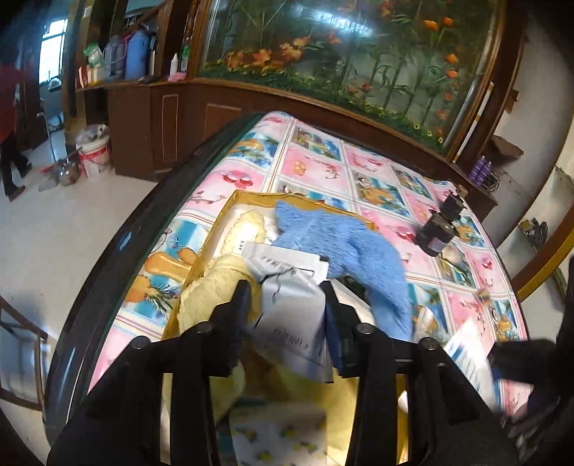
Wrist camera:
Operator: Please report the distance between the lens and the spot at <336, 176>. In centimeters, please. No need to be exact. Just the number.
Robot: 43
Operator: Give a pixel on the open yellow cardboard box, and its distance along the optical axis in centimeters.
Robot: <251, 198>, 27 centimeters
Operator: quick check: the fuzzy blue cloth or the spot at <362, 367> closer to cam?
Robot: spot at <362, 367>
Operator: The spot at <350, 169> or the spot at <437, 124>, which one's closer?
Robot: spot at <350, 169>
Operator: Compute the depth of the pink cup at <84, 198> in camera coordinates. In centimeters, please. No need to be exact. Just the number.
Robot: not in the image
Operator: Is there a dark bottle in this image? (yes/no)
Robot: yes
